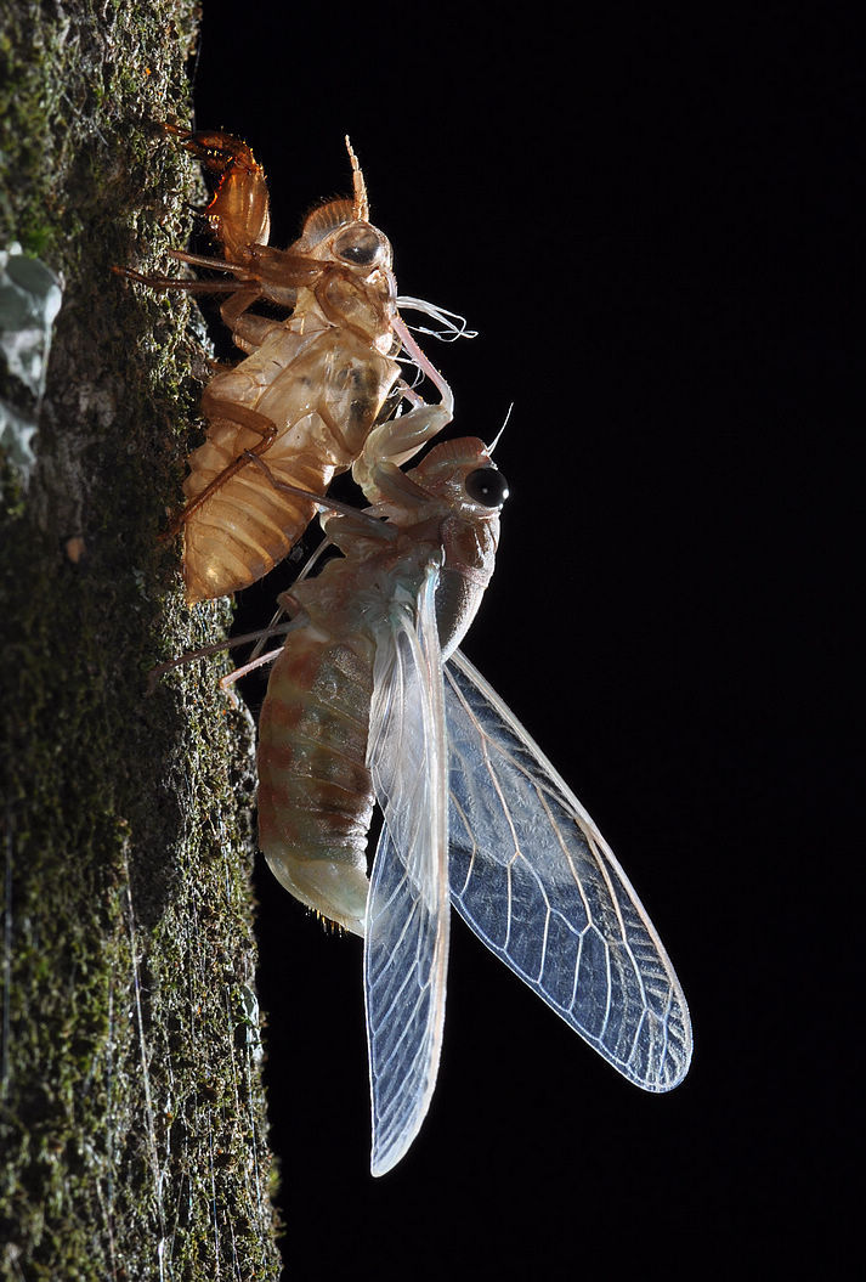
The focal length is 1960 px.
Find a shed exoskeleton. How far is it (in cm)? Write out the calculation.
Pixel: (290, 372)
Endpoints: (260, 576), (349, 145)
Apparent span = √((349 − 260)² + (576 − 145)²) = 440 px
Real span ≈ 3.0 cm
Depth = focal length × real span ÷ apparent span = 1960 × 3.0 ÷ 440 = 13.4 cm
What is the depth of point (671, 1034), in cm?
14.6
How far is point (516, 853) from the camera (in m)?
0.15
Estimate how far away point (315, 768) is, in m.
0.13
